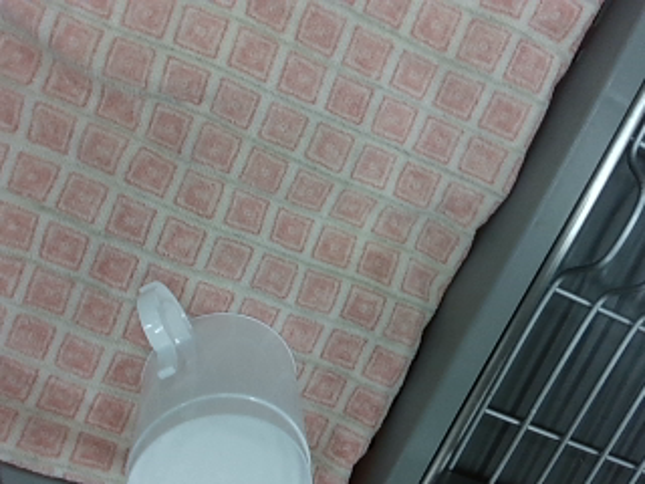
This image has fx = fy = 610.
Question: quick q: the spot at pixel (200,448) farther from cam than the spot at pixel (265,337)? (Y/N)
Answer: N.

Question: Does the spot at pixel (553,450) lie farther from the camera than the spot at pixel (359,442)? (Y/N)
Answer: Y.

Question: what is distance of the spot at pixel (448,170) to the camera
Report lengths in inches.
Answer: 11.0 inches.

Question: how far away is the spot at pixel (448,170) from the spot at pixel (283,79)
Report lengths in inches.
Answer: 3.3 inches.

Question: Based on this photo, what's the distance between the spot at pixel (200,448) and the spot at pixel (525,126), in inches?
Answer: 7.4 inches.

Question: Estimate the distance between the camera and the spot at pixel (525,126). Report lengths in inches.
Answer: 10.7 inches.

Question: Check whether the distance from the camera to the spot at pixel (283,79) is below 20 inches. (Y/N)
Answer: Y.

